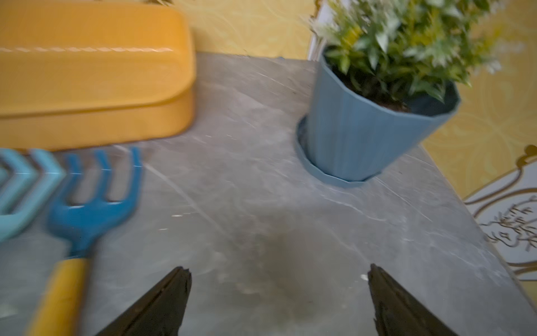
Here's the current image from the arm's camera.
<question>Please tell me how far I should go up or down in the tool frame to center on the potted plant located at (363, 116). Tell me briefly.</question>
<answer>I'd say 5.3 cm up.</answer>
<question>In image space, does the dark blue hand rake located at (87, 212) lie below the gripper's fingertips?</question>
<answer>No.</answer>
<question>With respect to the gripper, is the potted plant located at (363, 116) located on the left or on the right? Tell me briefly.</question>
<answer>Right, as far as I can tell.</answer>
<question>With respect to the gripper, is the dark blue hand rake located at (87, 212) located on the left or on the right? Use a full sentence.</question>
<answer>For the dark blue hand rake located at (87, 212), it's left.</answer>
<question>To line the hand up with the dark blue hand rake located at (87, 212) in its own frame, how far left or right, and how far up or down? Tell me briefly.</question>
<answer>The gripper should go 18.8 cm left and 3.3 cm down.</answer>
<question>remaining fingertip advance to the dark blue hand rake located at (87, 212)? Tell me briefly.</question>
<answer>Close to 8.7 cm.</answer>
